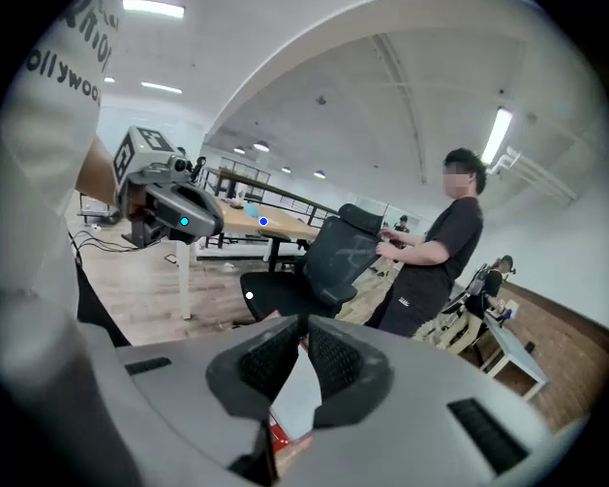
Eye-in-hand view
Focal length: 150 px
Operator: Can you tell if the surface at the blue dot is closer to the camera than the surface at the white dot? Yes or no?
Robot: No
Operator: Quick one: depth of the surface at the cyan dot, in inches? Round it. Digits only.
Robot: 5
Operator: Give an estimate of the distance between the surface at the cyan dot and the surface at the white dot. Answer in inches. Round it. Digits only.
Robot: 28
